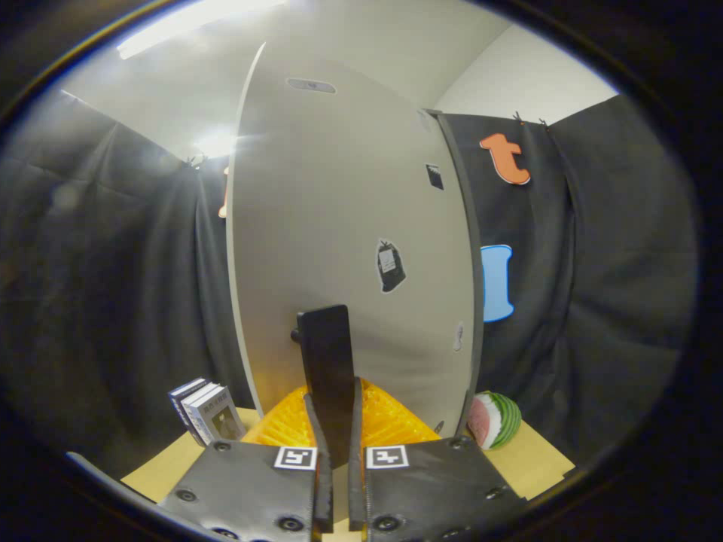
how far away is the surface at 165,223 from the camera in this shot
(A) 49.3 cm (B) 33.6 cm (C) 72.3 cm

(C) 72.3 cm

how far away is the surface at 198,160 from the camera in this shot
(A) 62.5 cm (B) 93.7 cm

(B) 93.7 cm

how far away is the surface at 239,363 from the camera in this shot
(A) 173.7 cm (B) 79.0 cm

(B) 79.0 cm

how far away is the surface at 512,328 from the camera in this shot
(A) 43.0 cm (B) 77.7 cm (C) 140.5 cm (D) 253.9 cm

(B) 77.7 cm

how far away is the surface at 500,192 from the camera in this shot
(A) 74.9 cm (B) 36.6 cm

(A) 74.9 cm

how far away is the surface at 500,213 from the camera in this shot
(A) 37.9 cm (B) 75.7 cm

(B) 75.7 cm

